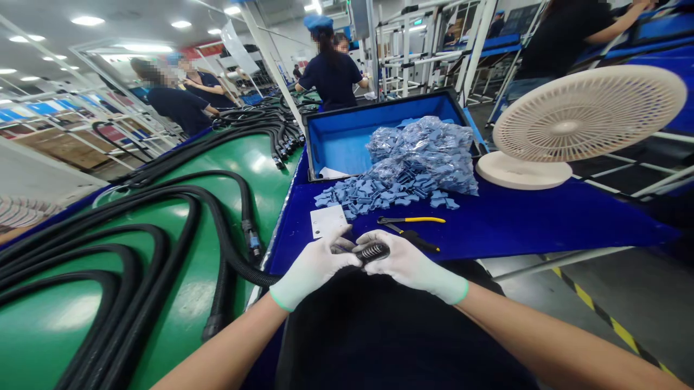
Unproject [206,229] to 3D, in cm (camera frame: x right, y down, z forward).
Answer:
(-56.0, 17.8, 65.2)

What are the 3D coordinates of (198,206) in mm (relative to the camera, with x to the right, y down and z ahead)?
(-687, 67, 759)

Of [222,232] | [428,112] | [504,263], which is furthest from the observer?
[504,263]

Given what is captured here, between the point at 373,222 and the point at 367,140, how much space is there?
1.916 feet

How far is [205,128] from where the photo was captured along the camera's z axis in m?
2.024

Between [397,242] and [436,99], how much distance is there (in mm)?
826

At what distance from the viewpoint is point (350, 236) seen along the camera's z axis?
424 mm

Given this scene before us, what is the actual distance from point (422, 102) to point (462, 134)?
15.97 inches

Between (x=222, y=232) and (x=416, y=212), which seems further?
(x=222, y=232)

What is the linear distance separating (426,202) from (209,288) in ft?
2.213

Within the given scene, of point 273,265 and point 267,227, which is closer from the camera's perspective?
point 273,265

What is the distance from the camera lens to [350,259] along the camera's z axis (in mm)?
305

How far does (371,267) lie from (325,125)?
839mm

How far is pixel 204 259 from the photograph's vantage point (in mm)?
546

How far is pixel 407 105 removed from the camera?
737 millimetres

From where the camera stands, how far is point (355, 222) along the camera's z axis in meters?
0.471

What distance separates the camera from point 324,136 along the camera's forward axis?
888mm

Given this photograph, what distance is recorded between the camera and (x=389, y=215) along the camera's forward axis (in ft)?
1.483

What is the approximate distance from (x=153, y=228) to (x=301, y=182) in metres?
0.658

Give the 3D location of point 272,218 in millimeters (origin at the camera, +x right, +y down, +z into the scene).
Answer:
(-295, 116, 635)

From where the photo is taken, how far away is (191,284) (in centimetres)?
47.1

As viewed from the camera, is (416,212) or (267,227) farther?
(267,227)

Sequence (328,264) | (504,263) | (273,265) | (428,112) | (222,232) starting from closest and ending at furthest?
(328,264) < (273,265) < (222,232) < (428,112) < (504,263)
